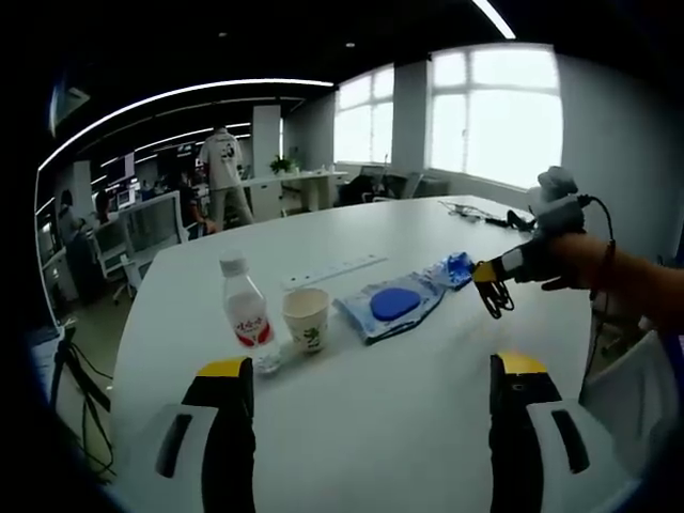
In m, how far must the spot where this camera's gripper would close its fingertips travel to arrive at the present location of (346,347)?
0.229

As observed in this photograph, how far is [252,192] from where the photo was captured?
2.592 m

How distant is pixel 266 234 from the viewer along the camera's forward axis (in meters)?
0.792

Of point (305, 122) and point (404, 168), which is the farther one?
point (305, 122)

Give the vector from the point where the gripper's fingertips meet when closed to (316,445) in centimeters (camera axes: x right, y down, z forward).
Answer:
(-5.1, 15.4, 6.7)

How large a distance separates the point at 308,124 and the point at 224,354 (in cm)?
576.2

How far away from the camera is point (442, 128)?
2366 mm

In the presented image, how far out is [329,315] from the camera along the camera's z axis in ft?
1.329

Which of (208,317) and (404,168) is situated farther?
(404,168)

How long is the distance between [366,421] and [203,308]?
39.8 cm

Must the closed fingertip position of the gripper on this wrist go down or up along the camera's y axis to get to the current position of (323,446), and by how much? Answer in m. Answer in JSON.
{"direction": "down", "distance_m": 0.155}

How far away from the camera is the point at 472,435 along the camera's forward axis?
0.192 meters

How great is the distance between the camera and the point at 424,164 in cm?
268.5

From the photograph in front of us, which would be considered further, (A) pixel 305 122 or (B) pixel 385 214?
(A) pixel 305 122

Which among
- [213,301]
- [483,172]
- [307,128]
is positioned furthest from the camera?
[307,128]

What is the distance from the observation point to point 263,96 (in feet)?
11.881

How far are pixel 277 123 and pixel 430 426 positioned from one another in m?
5.988

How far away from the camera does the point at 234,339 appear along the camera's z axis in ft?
1.086

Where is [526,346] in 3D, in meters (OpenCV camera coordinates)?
(0.294, 0.150, 0.314)

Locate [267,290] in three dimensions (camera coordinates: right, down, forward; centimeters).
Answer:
(-21.5, 5.8, 47.1)

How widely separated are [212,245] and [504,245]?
1.120 metres

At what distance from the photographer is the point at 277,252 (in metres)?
0.651

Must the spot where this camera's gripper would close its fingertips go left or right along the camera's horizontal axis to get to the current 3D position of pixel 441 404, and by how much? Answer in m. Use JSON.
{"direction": "right", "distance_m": 0.104}

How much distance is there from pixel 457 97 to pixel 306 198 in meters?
2.902

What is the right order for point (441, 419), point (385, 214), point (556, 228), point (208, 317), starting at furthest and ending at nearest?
point (385, 214)
point (208, 317)
point (441, 419)
point (556, 228)

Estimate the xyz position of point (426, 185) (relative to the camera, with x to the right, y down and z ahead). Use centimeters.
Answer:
(64.6, -80.8, 217.8)

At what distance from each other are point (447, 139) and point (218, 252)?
275.9 cm
